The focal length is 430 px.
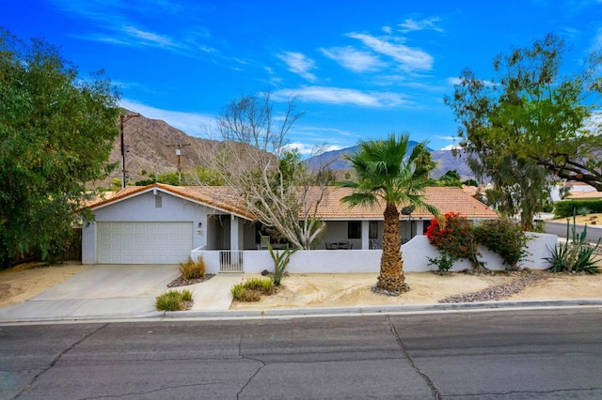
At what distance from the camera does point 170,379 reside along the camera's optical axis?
7266mm

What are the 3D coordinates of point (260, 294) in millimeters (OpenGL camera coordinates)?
(-1277, -2951, -13422)

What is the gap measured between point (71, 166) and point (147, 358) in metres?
9.17

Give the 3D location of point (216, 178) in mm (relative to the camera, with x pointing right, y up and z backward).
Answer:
(-4222, 1061, -21562)

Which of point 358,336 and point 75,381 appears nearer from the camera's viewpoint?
point 75,381

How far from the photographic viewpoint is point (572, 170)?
811 inches

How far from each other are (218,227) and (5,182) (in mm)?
11368

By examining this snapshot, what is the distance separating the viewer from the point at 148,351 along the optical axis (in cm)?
880

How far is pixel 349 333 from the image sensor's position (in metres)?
9.85

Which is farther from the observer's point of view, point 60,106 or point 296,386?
point 60,106

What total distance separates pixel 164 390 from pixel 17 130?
9774 millimetres

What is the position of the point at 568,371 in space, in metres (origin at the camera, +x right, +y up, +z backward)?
(4.53, -2.91, -7.29)

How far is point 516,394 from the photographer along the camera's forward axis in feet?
21.1

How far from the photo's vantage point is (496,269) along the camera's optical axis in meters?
17.4

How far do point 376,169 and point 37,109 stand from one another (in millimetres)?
10990

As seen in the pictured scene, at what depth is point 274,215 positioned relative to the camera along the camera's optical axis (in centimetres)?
1838

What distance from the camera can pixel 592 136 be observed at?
18719mm

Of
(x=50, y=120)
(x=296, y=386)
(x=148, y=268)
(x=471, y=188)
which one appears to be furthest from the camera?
(x=471, y=188)

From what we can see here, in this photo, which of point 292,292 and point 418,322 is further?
point 292,292

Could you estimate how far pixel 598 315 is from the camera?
11.0 metres

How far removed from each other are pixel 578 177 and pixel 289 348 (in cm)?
1846

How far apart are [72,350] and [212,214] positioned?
1118cm

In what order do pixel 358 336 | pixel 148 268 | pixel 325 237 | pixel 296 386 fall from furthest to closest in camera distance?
pixel 325 237 → pixel 148 268 → pixel 358 336 → pixel 296 386
